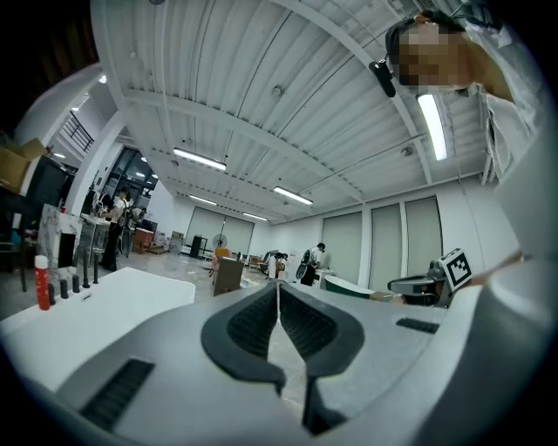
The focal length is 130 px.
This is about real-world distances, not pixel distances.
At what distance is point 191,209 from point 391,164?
271.98 inches

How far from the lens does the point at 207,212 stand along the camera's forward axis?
17.961 feet

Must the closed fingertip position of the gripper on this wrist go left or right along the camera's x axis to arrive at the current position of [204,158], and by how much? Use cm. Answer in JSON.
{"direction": "left", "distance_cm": 149.9}

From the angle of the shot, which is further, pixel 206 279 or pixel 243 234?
pixel 243 234

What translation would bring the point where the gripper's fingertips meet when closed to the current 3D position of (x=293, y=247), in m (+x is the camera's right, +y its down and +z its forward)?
(0.666, 1.133, 5.459)

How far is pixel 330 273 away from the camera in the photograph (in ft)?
11.814

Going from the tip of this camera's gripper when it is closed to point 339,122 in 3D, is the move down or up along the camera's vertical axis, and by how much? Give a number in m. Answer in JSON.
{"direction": "up", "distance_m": 1.480}

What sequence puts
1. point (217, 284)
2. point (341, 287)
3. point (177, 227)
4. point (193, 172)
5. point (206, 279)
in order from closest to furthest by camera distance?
point (217, 284), point (341, 287), point (206, 279), point (193, 172), point (177, 227)

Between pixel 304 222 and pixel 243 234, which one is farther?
pixel 243 234

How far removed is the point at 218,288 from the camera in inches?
88.06

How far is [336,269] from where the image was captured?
12.271 ft

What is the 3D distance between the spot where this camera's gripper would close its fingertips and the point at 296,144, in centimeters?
249.9

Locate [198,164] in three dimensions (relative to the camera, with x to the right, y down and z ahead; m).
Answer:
(-2.153, -1.529, 3.106)

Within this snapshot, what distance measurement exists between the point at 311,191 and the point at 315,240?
194.3 centimetres

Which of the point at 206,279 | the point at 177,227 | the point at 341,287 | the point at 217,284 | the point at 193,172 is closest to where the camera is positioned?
the point at 217,284

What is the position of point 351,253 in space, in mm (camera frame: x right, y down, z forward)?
(2150, 978, 3472)

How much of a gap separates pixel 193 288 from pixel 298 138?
2.541 m

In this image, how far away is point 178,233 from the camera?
5.118 metres

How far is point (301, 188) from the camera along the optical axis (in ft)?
11.974

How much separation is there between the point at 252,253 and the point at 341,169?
5064 millimetres

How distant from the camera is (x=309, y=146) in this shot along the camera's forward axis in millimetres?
2153

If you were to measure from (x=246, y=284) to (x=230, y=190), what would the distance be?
3161 mm

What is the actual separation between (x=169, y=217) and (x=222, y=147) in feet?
15.141

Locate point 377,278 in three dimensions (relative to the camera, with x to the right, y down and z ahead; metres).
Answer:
(2.456, 1.439, 2.651)

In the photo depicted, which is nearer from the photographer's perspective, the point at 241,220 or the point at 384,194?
the point at 384,194

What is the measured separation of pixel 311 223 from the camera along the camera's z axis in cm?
515.0

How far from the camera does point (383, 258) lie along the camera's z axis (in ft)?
8.787
